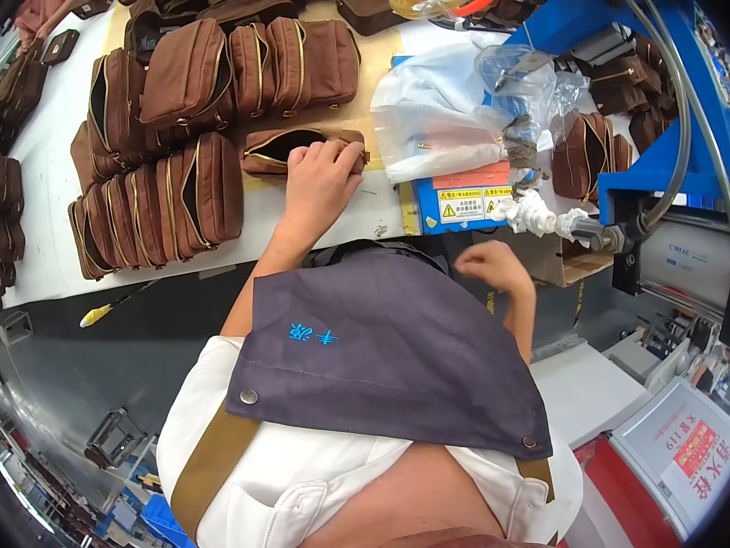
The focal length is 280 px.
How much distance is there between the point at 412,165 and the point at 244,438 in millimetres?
429

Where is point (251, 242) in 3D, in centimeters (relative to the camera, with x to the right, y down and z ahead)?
(-21.8, -5.9, 50.8)

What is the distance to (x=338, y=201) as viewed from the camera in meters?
0.345

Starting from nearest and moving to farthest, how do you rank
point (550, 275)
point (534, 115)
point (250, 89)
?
point (250, 89)
point (534, 115)
point (550, 275)

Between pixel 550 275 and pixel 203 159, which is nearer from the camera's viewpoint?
pixel 203 159

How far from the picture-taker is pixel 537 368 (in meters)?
1.297

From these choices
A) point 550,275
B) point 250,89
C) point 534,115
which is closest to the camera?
point 250,89

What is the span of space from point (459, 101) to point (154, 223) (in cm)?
55.9

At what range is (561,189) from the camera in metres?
0.482

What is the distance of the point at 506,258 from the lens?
0.398 metres

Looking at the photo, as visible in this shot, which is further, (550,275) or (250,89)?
(550,275)

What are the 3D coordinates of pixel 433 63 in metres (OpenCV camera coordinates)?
(0.123, -0.360, 0.373)

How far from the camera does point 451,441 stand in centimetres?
14.7

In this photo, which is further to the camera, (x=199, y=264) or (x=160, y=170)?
(x=199, y=264)

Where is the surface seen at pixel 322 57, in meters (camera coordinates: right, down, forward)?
(-0.071, -0.384, 0.387)

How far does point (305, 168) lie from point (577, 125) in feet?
1.705

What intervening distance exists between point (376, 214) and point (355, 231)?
2.00 inches

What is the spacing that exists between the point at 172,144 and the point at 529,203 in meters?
0.561

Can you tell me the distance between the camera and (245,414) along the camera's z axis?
0.151 meters

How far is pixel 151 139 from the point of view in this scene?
33.1 centimetres

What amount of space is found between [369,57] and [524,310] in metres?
0.533

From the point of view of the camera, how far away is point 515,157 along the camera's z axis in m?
0.308

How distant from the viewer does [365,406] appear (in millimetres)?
168
